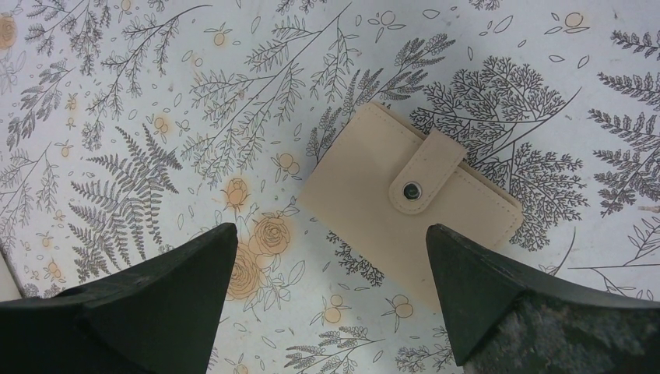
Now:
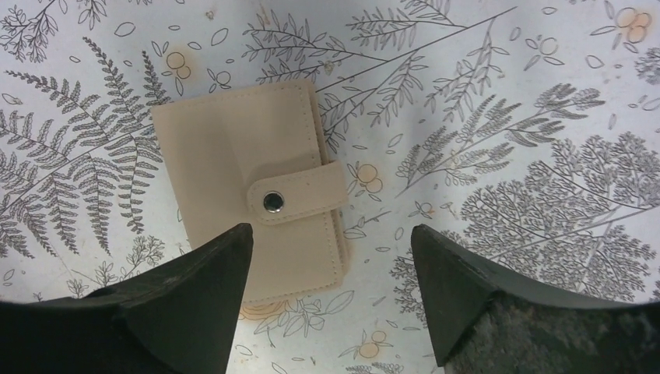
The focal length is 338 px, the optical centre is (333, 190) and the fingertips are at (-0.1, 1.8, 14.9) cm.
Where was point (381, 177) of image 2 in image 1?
[296, 160]
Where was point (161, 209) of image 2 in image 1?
[169, 223]
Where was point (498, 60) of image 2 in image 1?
[352, 43]
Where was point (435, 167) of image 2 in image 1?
[333, 141]
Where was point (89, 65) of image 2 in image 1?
[120, 142]
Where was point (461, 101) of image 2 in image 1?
[335, 84]
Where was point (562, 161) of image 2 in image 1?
[439, 102]
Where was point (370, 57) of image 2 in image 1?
[264, 77]
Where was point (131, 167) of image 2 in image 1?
[148, 199]
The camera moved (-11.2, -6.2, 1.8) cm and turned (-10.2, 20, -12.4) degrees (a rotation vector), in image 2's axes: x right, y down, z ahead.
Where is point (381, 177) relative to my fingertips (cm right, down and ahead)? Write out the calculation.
In image 1: (296, 160)
Lens distortion: small
Corrected for the turn = (296, 160) rotated by (10.2, -20, 12.4) degrees = (179, 68)
Shift in x = 179 - 381 = -202 px
Pixels from centre = 179 - 333 = -154 px
Depth = (focal length × move right - pixels from centre × move ahead) / shift = (338 × (-11.2) - (-154) × 1.8) / (-202) = (-3785.6 - (-277.2)) / (-202) = -3508.4 / (-202) = 17.4 cm
Right of the camera = (x - centre x) × depth / focal length = (381 - 333) × 17.4 / 338 = 2.5 cm
Down from the camera = (y - centre y) × depth / focal length = (177 - 190) × 17.4 / 338 = -0.7 cm
From the fingertips = (right, down, depth) - fingertips = (2.5, -0.7, 17.4) - (-0.1, 1.8, 14.9) = (2.6, -2.5, 2.5) cm
Would closing now pinch that exact spot? no
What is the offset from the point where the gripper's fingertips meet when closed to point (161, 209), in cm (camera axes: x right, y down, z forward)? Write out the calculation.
In image 1: (169, 223)
Lens distortion: small
Corrected for the turn = (169, 223) rotated by (10.2, -20, 12.4) degrees = (-15, 101)
Shift in x = -15 - 161 = -176 px
Pixels from centre = -15 - 333 = -348 px
Depth = (focal length × move right - pixels from centre × move ahead) / shift = (338 × (-11.2) - (-348) × 1.8) / (-176) = (-3785.6 - (-626.4)) / (-176) = -3159.2 / (-176) = 17.9 cm
Right of the camera = (x - centre x) × depth / focal length = (161 - 333) × 17.9 / 338 = -9.1 cm
Down from the camera = (y - centre y) × depth / focal length = (209 - 190) × 17.9 / 338 = 1.0 cm
From the fingertips = (right, down, depth) - fingertips = (-9.1, 1.0, 17.9) - (-0.1, 1.8, 14.9) = (-9.0, -0.8, 3.0) cm
Would closing now pinch that exact spot? no
